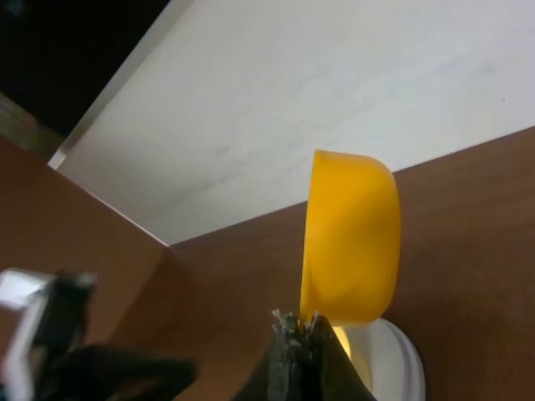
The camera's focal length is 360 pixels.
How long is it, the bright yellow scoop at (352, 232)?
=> About 2.1 in.
